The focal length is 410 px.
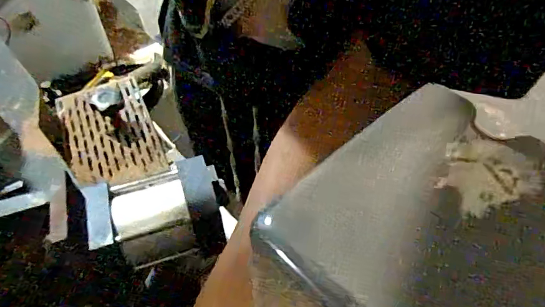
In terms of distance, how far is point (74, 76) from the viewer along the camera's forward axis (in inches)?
38.77

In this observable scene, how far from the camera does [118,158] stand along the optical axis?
1.903 feet

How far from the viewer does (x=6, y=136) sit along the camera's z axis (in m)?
0.53

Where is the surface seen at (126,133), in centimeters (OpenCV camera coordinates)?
(-21.4, -3.0, 60.5)

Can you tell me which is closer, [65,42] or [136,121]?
[136,121]

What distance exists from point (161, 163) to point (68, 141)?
146mm

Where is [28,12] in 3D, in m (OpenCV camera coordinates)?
(-0.519, -0.300, 0.881)

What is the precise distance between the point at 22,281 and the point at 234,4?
31.0 centimetres

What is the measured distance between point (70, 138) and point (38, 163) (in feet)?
0.41

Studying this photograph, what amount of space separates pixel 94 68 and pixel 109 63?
0.05 m

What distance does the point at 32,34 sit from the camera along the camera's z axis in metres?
0.89

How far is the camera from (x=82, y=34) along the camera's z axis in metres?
1.01

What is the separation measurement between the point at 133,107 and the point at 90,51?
1.634 ft

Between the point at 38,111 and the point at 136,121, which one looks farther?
the point at 136,121

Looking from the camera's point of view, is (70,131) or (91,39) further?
(91,39)

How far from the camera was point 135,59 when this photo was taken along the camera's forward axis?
1.12 m

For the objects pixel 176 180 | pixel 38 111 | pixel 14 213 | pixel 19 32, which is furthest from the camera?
pixel 19 32

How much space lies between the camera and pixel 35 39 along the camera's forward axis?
893mm

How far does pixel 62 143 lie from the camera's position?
596 millimetres

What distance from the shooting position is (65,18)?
970 mm

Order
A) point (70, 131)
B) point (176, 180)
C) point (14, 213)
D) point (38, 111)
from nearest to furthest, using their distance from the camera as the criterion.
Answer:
1. point (14, 213)
2. point (176, 180)
3. point (38, 111)
4. point (70, 131)

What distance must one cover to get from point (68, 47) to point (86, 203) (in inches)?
29.07

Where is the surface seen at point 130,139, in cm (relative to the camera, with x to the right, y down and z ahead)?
(-20.6, -2.0, 59.9)
